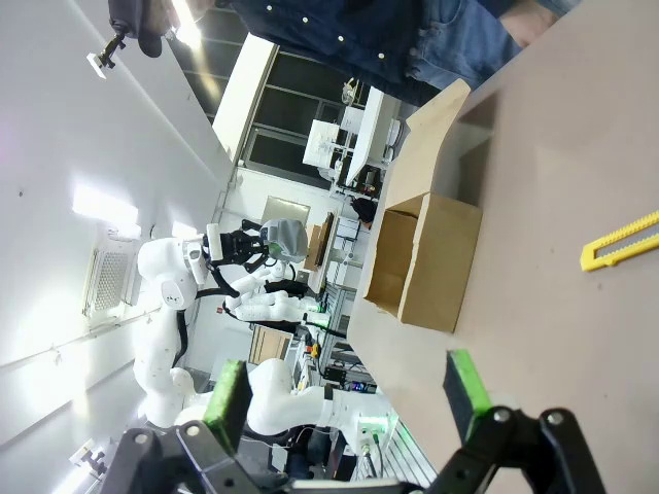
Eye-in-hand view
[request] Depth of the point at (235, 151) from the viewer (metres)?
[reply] About 5.820 metres.
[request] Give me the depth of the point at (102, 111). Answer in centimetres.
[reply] 212.7 centimetres from the camera.
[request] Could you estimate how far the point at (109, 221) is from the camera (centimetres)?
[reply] It's roughly 261.2 centimetres from the lens.
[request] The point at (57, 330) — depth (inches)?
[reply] Approximately 84.1 inches.
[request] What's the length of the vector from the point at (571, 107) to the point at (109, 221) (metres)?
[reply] ~3.057 metres
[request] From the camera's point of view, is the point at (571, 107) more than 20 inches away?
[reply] No.
